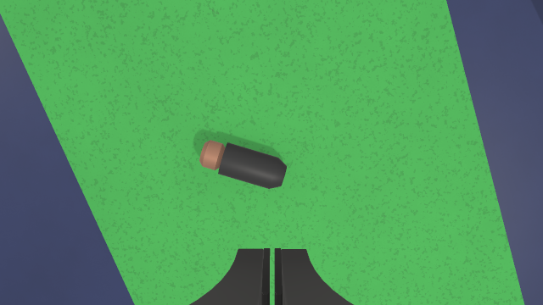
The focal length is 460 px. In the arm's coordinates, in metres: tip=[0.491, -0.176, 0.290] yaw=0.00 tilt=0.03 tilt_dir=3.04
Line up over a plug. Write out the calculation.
Plug: at (243, 164)
Where the gripper would land: (280, 122)
Offset right in the picture ~ -0.023 m
Offset up in the picture ~ -0.024 m
Picture right, in the arm's axes = (cos(yaw), sin(yaw)) = (cos(0.00), sin(0.00)) = (1.000, 0.000)
Picture up, in the arm's axes = (-sin(yaw), cos(yaw)) = (0.000, 1.000)
Move = offset right * picture right + offset up * picture up = -0.023 * (1.000, 0.000) + (-0.024) * (0.000, 1.000) = (-0.023, -0.024) m
Goal = tip + move = (0.491, -0.176) + (-0.023, -0.024) = (0.468, -0.200) m
Length of the move = sqrt((-0.023)**2 + (-0.024)**2) = 0.033 m
Lined up already (within 0.02 m)? 0.033 >= 0.02, so no
